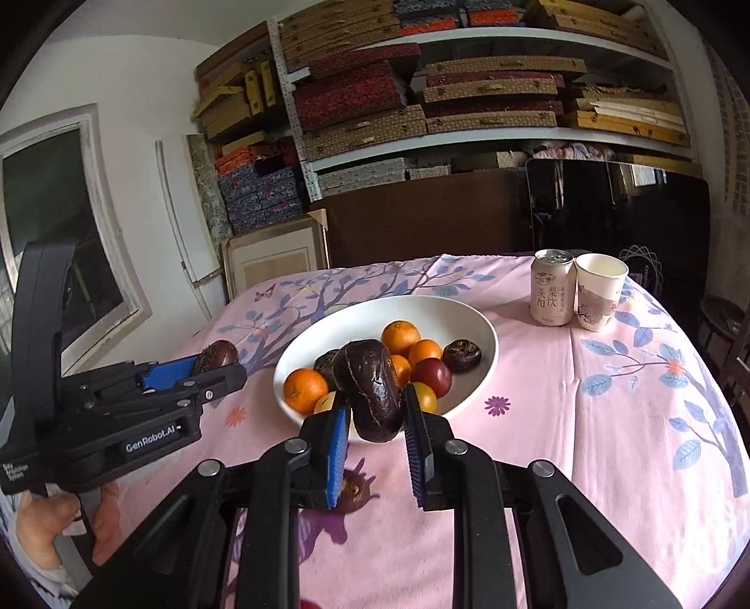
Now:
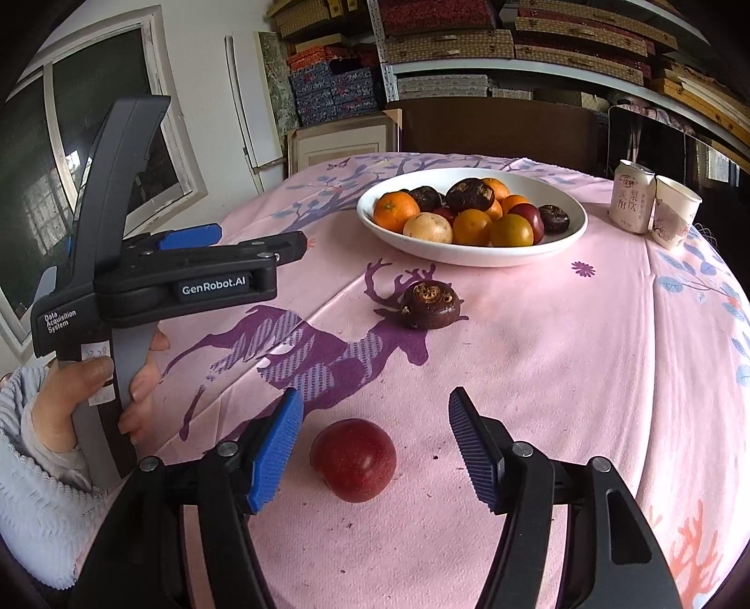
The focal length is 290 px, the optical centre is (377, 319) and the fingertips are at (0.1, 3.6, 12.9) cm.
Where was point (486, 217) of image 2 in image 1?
[387, 391]
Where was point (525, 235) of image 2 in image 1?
[427, 403]
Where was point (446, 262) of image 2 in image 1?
[357, 443]
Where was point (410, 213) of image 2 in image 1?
[318, 393]
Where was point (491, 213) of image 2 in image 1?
[398, 375]
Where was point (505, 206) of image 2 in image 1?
[412, 359]
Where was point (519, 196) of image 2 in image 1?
[427, 342]
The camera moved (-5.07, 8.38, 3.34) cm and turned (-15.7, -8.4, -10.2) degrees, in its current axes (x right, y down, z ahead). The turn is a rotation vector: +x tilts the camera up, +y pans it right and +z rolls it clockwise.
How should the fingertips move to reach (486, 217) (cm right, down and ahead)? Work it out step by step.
Same point in image 1: (387, 391)
Lens distortion: too large to triangulate
Estimated depth ≈ 22.3 cm
Right of the camera ≈ 9.3 cm
Down from the camera ≈ -8.7 cm
Offset = (right, down, depth) - fingertips = (9.3, -8.7, 22.3) - (0.1, 3.6, 12.9) = (9.2, -12.3, 9.4) cm
Is that point where the fingertips would close? no
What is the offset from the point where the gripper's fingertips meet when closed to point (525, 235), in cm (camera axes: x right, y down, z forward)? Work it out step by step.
Same point in image 1: (427, 403)
Lens distortion: too large to triangulate
Estimated depth ≈ 19.7 cm
Right of the camera ≈ 11.5 cm
Down from the camera ≈ -6.5 cm
Offset = (right, down, depth) - fingertips = (11.5, -6.5, 19.7) - (0.1, 3.6, 12.9) = (11.4, -10.1, 6.8) cm
Is that point where the fingertips would close? no
